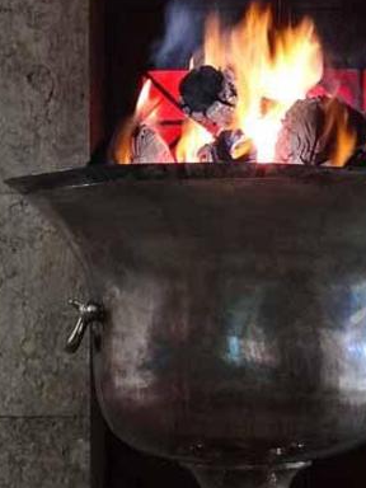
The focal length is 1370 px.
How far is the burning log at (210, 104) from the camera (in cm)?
293.6
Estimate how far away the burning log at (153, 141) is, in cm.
288.9
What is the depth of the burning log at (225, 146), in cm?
285.2
